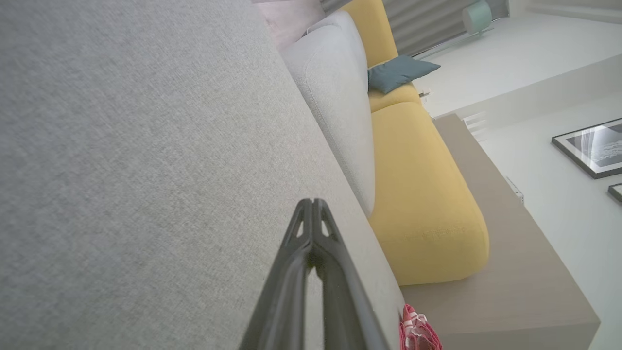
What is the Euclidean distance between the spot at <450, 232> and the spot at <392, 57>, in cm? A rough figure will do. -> About 236cm apart.
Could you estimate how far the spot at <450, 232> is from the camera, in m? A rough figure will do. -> 0.75m from the camera.
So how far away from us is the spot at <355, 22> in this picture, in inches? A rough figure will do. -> The depth is 95in.
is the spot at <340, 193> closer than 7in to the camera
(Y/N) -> N
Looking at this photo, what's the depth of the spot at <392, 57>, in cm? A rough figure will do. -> It's roughly 251cm from the lens.
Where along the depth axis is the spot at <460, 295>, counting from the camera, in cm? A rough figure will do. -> I'd say 85cm.
